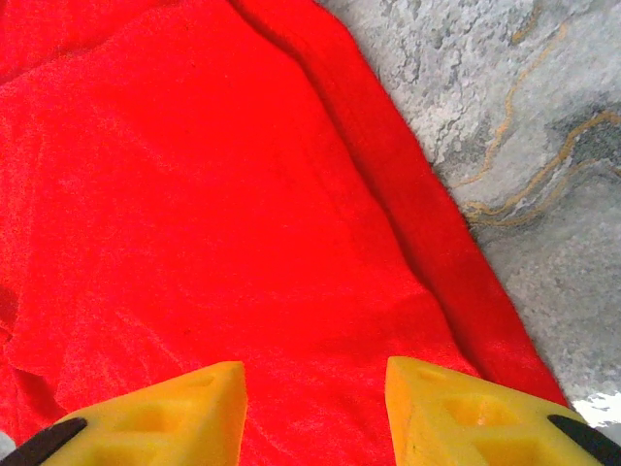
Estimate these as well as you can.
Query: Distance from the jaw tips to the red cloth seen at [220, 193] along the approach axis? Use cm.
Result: 7.9 cm
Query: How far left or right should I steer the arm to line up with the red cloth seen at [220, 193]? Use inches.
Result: left: 1.5 in
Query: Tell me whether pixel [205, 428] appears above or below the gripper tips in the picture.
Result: below
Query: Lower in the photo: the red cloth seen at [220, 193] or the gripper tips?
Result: the gripper tips
